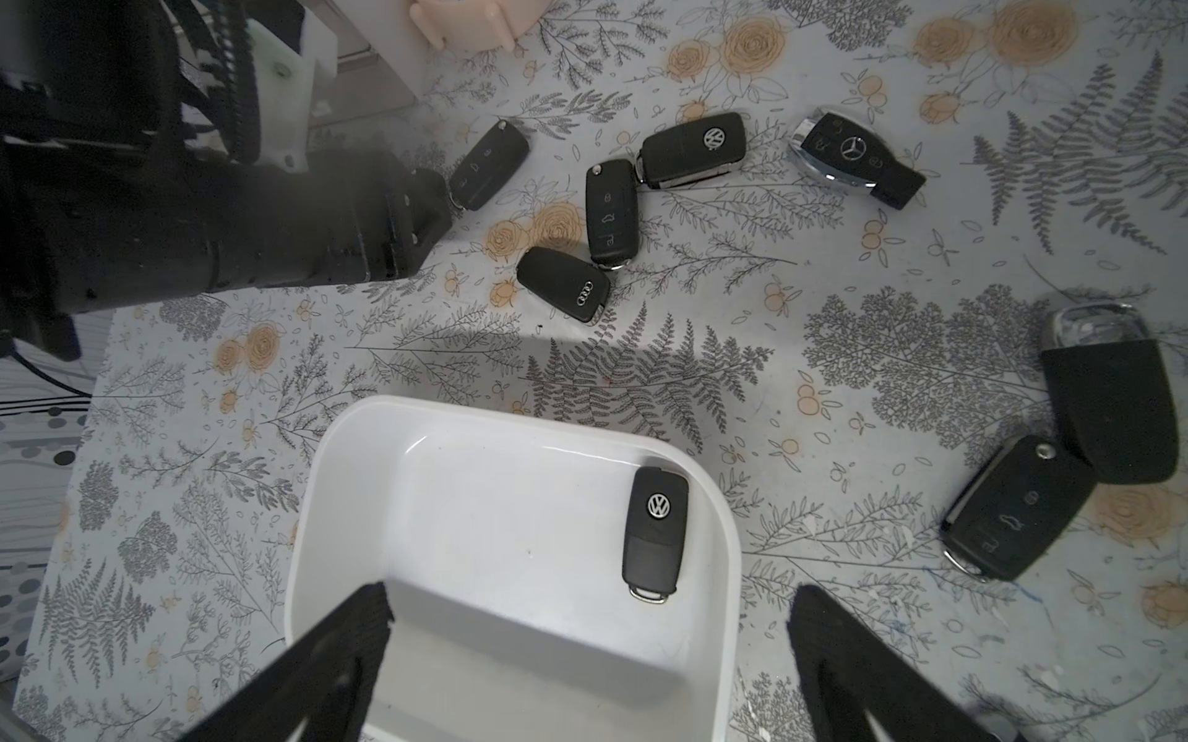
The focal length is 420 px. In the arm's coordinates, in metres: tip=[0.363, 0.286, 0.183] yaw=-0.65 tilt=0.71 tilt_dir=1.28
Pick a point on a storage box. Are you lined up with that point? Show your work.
Storage box: at (489, 514)
Going straight down, the gripper lands at: (666, 522)
Gap right in the image ≈ -0.120 m
Gap up in the image ≈ -0.002 m
Image right, in the arm's axes = (cos(yaw), sin(yaw)) = (cos(-0.65), sin(-0.65)) = (0.796, -0.605)
Image up, in the arm's axes = (-sin(yaw), cos(yaw)) = (0.605, 0.796)
Move = gap right × image right + gap up × image up = -0.120 × (0.796, -0.605) + (-0.002) × (0.605, 0.796) = (-0.097, 0.071) m
Goal = tip + move = (0.363, 0.286) + (-0.097, 0.071) = (0.266, 0.357) m
Distance to move = √((-0.097)² + 0.071²) = 0.120 m
Lined up (within 0.02 m)? 0.120 ≥ 0.02, so no
